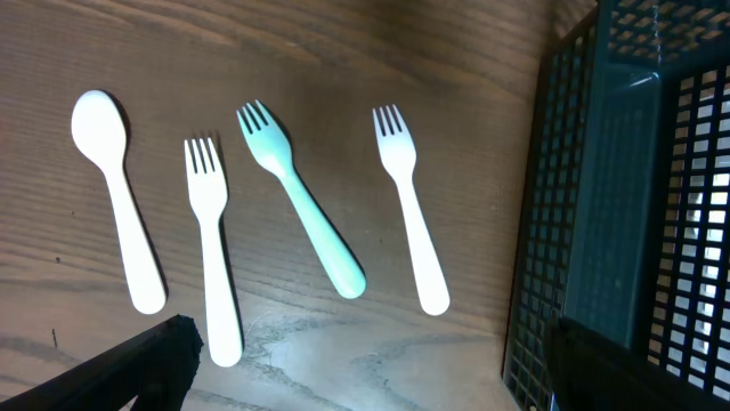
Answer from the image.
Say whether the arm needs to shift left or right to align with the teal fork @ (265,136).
Left.

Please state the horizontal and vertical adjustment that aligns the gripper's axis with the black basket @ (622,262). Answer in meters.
Right 0.200 meters, down 0.094 meters.

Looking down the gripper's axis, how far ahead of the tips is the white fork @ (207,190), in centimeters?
16.9 centimeters.

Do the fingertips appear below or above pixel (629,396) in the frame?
Above.

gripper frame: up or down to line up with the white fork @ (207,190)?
Down.

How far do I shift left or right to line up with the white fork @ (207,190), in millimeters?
Left 114 millimeters.

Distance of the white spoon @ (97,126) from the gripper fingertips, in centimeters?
26.0 centimeters.

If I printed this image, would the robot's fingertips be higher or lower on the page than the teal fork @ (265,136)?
Lower.

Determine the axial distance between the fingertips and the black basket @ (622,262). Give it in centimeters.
17.0 centimeters.

